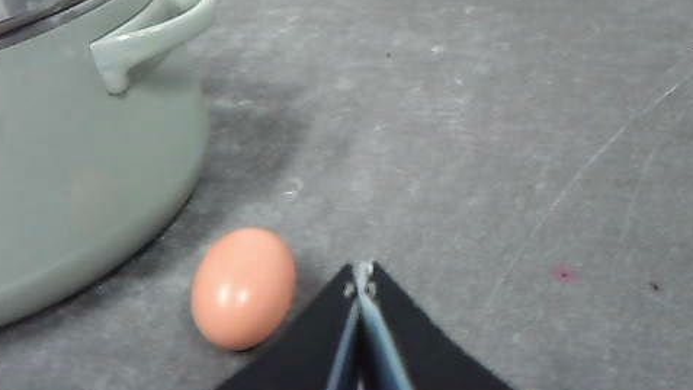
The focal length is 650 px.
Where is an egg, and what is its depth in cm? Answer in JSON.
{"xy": [243, 287], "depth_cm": 26.8}
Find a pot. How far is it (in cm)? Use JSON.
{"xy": [23, 156], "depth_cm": 26.5}
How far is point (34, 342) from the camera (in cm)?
30.3
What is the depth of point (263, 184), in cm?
38.9
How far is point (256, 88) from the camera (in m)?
0.50
